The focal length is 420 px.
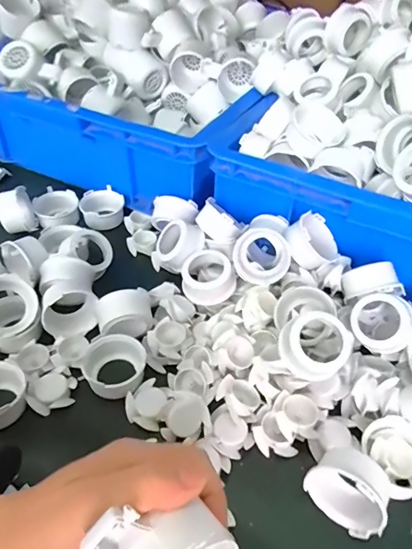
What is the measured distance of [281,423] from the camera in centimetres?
33.0

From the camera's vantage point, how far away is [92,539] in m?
0.166

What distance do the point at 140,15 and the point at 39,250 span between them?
38.8 centimetres

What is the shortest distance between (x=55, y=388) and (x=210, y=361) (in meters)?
0.133

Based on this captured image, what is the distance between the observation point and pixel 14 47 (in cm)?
56.4

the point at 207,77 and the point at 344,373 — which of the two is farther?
the point at 207,77

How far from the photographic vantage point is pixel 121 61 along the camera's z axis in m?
0.637

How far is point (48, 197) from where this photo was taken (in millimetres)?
527

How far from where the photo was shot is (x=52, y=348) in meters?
0.381

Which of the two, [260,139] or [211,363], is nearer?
[211,363]

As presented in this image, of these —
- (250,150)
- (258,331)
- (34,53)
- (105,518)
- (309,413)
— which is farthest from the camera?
(34,53)

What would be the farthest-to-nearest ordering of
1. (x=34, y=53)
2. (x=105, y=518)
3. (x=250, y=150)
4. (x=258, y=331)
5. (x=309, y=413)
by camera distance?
(x=34, y=53) → (x=250, y=150) → (x=258, y=331) → (x=309, y=413) → (x=105, y=518)

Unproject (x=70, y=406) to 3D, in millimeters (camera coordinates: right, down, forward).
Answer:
(-115, 111, 354)

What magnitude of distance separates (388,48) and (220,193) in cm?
23.3

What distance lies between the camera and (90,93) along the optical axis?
1.877 ft

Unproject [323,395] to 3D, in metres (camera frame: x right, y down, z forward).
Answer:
(0.097, 0.100, 0.344)

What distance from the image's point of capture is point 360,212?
0.385 m

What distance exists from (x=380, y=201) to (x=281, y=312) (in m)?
0.136

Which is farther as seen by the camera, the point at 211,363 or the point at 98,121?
the point at 98,121

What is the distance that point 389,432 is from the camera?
0.324 m

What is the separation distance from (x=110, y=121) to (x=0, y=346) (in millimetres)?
263

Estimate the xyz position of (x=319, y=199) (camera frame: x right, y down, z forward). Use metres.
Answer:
(0.108, -0.072, 0.399)

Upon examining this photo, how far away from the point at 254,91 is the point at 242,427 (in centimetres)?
41.0
